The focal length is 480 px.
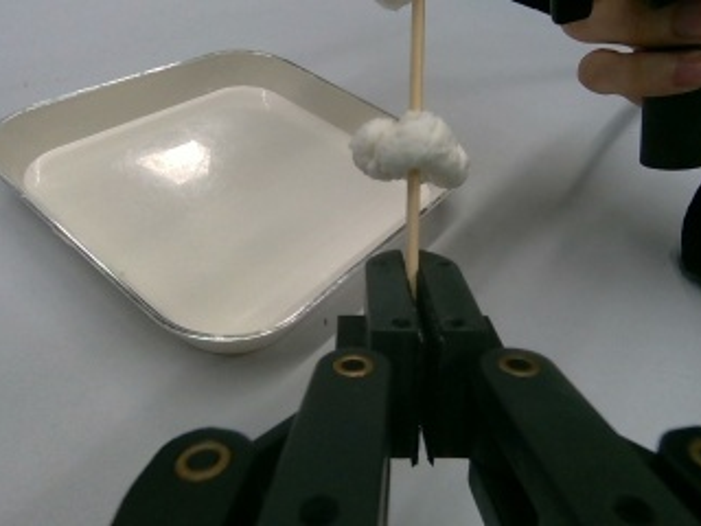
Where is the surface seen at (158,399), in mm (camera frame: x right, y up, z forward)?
(-56, -40, 139)

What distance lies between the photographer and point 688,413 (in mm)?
162

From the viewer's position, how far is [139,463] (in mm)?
126

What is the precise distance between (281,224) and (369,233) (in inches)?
1.43

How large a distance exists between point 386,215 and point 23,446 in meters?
0.148

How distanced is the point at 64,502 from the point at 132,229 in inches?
3.82

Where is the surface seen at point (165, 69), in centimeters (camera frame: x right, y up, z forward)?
(-9.0, 9.5, 23.3)

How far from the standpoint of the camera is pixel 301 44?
322mm

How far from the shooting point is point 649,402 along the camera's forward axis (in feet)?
0.536

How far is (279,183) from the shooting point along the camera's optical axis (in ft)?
0.699

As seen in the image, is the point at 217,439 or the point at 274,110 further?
the point at 274,110

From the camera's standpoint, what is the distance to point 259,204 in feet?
0.660

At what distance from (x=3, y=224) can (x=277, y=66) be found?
0.152 m

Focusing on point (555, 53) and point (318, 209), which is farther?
point (555, 53)

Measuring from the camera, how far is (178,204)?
194 mm

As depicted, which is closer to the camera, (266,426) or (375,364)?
(375,364)

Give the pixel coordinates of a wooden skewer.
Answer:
(415, 224)

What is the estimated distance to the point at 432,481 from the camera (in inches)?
5.31
